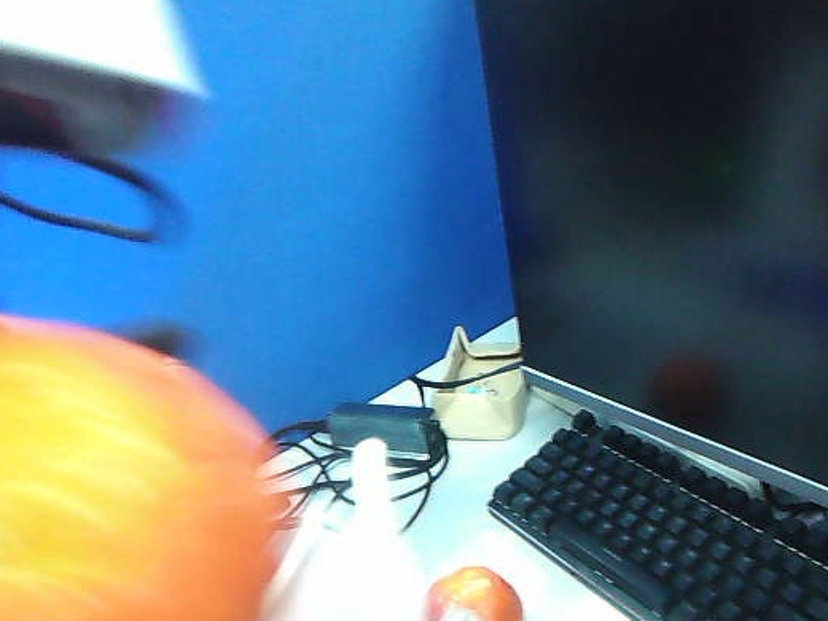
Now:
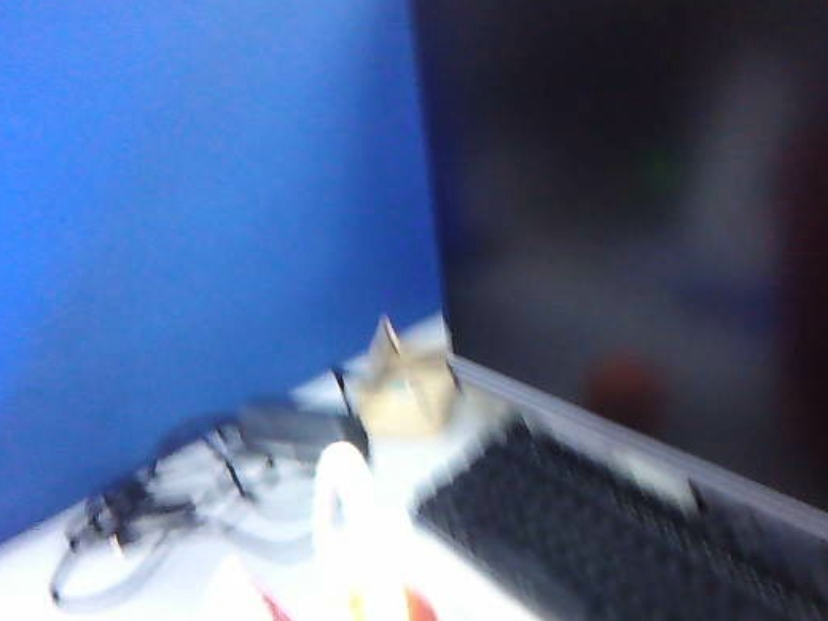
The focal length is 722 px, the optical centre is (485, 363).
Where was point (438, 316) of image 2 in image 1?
[511, 322]
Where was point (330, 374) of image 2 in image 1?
[410, 384]
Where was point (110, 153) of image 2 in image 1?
[210, 192]
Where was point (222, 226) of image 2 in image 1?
[308, 251]
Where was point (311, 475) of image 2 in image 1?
[397, 477]
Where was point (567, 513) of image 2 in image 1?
[641, 512]
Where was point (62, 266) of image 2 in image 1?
[172, 296]
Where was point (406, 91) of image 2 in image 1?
[472, 111]
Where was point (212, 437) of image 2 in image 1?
[307, 444]
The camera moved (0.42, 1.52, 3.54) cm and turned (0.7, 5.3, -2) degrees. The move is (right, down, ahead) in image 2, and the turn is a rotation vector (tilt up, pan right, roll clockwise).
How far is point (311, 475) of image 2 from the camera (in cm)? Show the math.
Match in image 1: (397, 477)
Lens distortion: small
Corrected for the turn = (397, 477) rotated by (-0.7, -5.3, 2) degrees = (324, 484)
Parallax in x = 324 - 311 = 13 px
Pixels from centre = 324 - 485 = -161 px
Depth = (focal length * move right - pixels from centre * move ahead) / parallax = (722 * 0.42 - (-161) * 3.54) / 13 = (303.24 - (-569.94)) / 13 = 873.18 / 13 = 67.2 cm
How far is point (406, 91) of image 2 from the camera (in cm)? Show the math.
Match in image 1: (472, 111)
Lens distortion: small
Corrected for the turn = (472, 111) rotated by (-0.7, -5.3, 2) degrees = (414, 118)
Parallax in y = 118 - 91 = 27 px
Pixels from centre = 118 - 363 = -245 px
Depth = (focal length * move down - pixels from centre * move ahead) / parallax = (722 * 1.52 - (-245) * 3.54) / 27 = (1097.44 - (-867.3)) / 27 = 1964.74 / 27 = 72.8 cm
